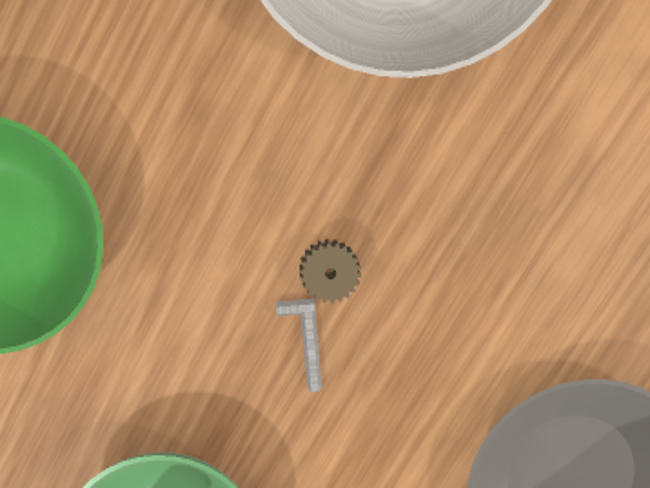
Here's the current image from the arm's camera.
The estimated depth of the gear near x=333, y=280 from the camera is 35 cm.
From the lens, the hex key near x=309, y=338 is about 36 cm away.
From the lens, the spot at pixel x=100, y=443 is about 37 cm away.
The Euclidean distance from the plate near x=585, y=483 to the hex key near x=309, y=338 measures 20 cm.
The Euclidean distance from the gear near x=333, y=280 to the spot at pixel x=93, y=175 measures 15 cm.
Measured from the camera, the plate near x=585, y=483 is 40 cm away.
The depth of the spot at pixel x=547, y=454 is 39 cm.
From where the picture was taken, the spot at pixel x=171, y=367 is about 37 cm away.
